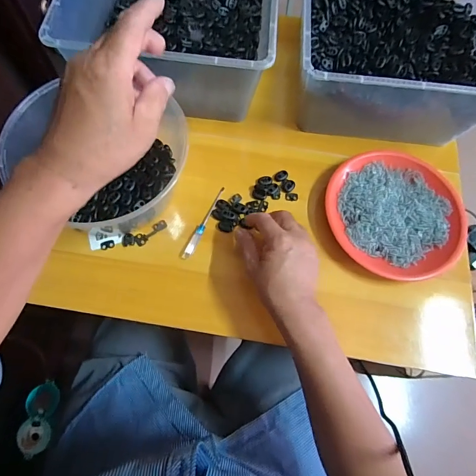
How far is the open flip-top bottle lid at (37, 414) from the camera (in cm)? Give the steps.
Edges: (49, 380), (27, 459)
Actual size across the view ≈ 15.7 cm
Size in the image = sqrt((49 - 27)^2 + (459 - 380)^2) = 82 px
Focal length ≈ 350 px
Distance = focal length * actual size / size in the image = 350 * 15.7 / 82 = 67.0 cm
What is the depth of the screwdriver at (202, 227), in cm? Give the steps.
Edges: (223, 187), (184, 259)
Actual size across the view ≈ 11.7 cm
Size in the image = sqrt((223 - 184)^2 + (259 - 187)^2) = 82 px
Distance = focal length * actual size / size in the image = 350 * 11.7 / 82 = 49.9 cm
